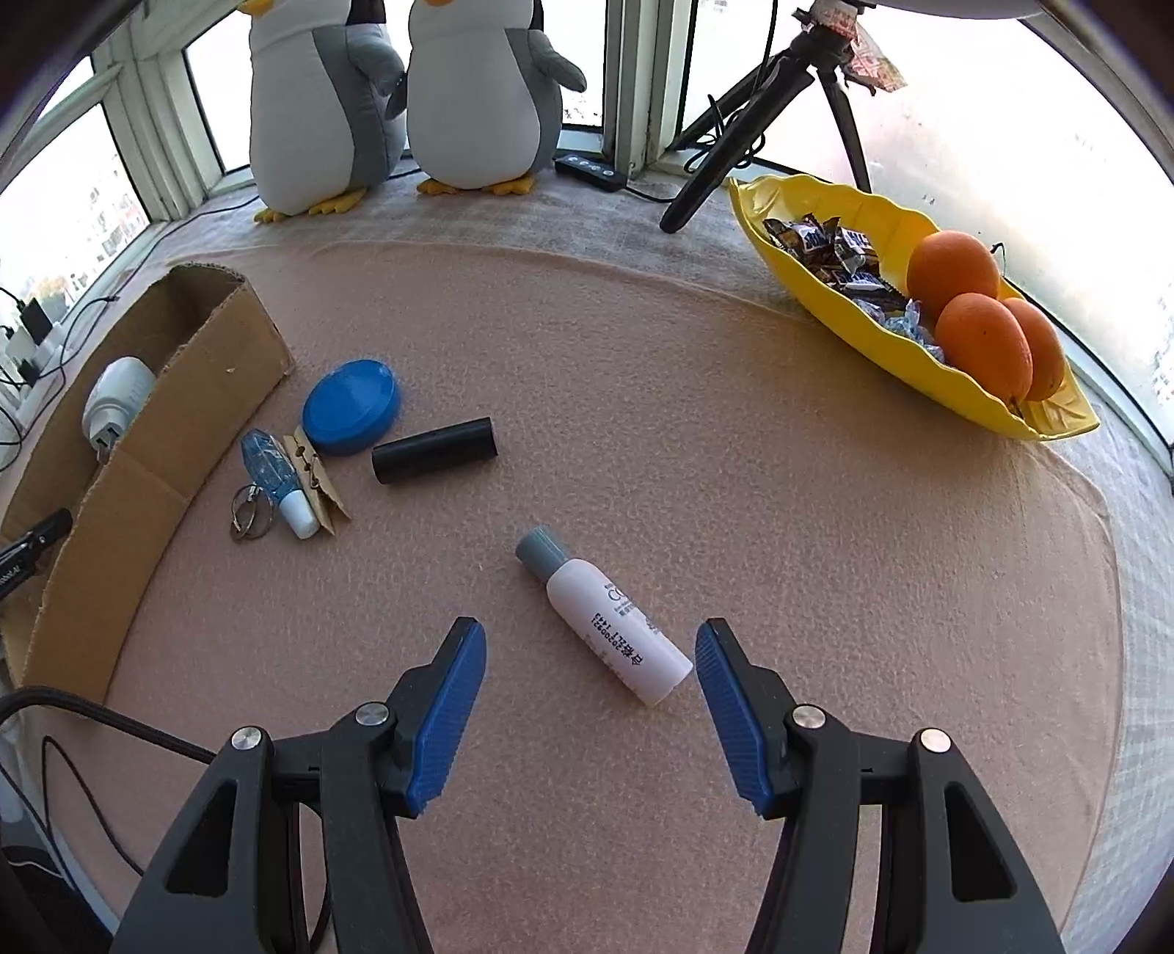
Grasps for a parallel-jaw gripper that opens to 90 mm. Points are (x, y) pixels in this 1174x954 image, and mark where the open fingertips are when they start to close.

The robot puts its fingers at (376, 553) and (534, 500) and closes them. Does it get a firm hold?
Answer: No

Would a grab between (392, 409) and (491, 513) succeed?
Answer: No

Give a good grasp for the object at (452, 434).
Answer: [[434, 423], [442, 497]]

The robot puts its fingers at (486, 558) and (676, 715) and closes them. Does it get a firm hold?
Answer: No

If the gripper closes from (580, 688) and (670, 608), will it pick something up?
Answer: Yes

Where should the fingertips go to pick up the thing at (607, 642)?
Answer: [[549, 655], [641, 576]]

